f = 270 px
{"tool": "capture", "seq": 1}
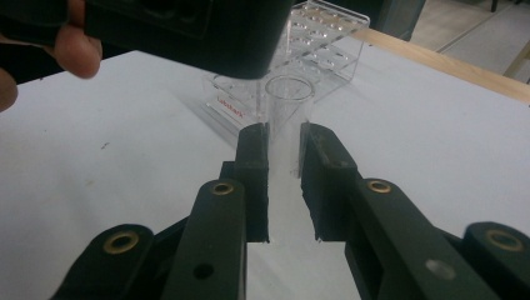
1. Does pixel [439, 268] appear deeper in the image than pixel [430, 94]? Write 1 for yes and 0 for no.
0
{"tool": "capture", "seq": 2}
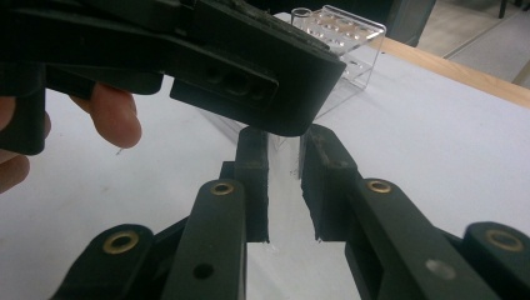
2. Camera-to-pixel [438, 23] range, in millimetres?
approx. 2338 millimeters
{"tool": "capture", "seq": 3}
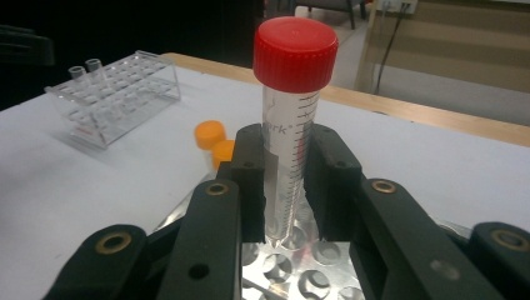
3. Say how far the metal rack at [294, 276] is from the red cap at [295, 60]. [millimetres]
approx. 137 millimeters
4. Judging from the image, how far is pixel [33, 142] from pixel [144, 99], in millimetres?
approx. 161 millimeters
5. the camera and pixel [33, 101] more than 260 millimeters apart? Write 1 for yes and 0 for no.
1
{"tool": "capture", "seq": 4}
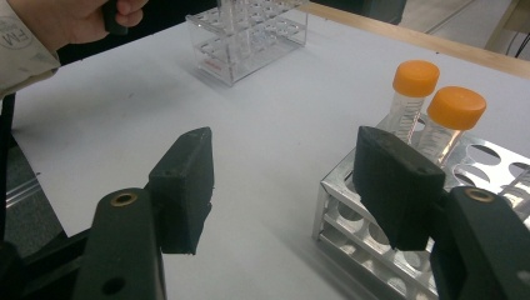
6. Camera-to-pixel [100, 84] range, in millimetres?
approx. 378 millimeters
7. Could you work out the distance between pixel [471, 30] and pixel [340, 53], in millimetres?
approx. 2168 millimeters
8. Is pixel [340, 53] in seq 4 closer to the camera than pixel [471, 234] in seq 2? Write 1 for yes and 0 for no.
0
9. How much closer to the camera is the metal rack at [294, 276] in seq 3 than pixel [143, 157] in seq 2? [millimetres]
74 millimeters
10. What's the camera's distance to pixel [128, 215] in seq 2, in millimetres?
approx. 195 millimeters
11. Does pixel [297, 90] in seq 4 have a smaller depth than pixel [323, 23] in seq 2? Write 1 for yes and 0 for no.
0
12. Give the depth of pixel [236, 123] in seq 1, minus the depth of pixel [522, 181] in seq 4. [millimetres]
102 millimeters
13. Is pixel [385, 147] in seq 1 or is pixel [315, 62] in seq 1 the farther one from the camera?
pixel [315, 62] in seq 1
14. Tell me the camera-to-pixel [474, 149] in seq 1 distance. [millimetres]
approx. 249 millimeters
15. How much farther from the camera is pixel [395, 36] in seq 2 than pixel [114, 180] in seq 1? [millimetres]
1291 millimeters
